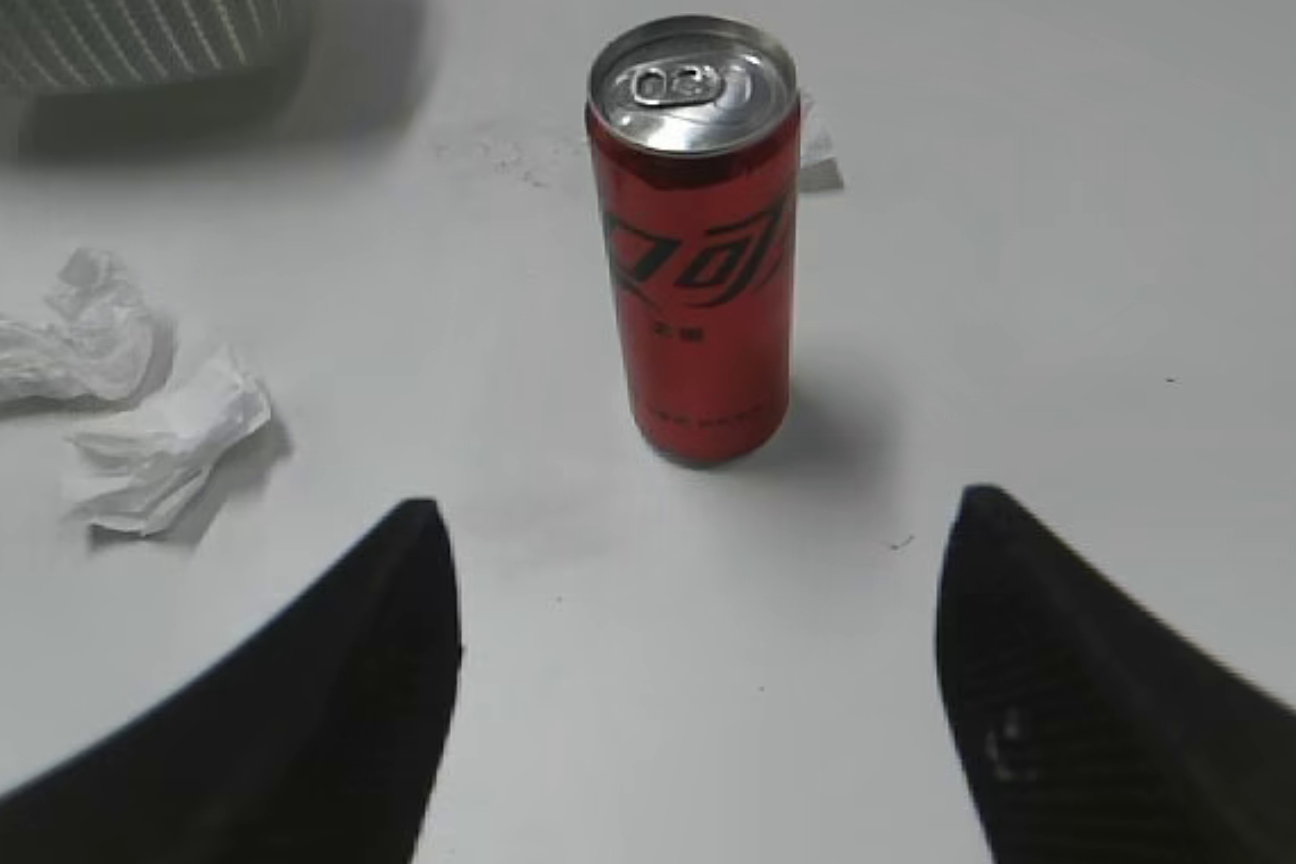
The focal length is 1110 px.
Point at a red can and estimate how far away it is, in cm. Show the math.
Pixel: (692, 96)
Opposite edges: (605, 239), (792, 239)
Size in the image = 792 − 605 = 187 px
Actual size ≈ 5.1 cm
Distance = focal length × actual size ÷ size in the image = 1110 × 5.1 ÷ 187 = 30.3 cm
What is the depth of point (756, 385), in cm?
35.2
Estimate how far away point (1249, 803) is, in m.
0.07
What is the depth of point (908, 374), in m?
0.40
